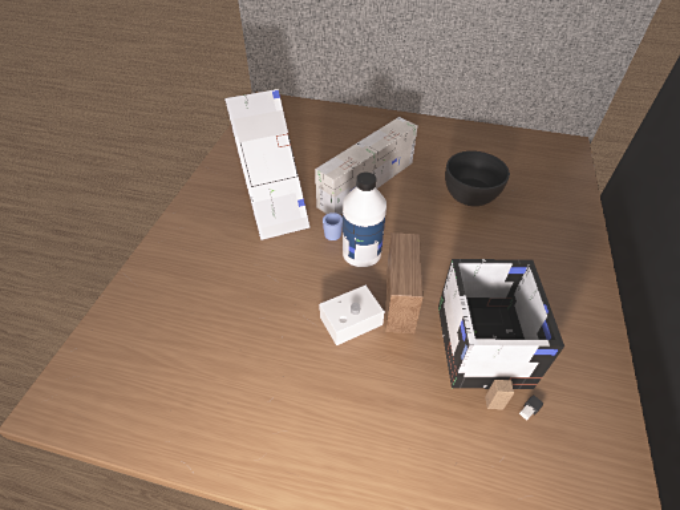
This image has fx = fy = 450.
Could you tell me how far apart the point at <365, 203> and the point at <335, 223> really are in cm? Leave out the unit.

14.8

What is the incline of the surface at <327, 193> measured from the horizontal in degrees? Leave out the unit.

90

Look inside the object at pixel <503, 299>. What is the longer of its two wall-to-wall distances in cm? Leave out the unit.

12.2

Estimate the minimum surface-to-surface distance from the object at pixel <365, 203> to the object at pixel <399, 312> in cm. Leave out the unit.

2.5

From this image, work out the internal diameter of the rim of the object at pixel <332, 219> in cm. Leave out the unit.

2.6

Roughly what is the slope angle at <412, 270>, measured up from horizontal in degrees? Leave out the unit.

0

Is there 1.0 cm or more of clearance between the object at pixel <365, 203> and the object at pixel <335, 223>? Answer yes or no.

Yes

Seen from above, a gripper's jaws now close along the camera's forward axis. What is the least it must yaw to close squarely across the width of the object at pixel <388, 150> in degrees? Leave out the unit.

47

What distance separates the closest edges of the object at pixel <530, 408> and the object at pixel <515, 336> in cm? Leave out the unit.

1.3

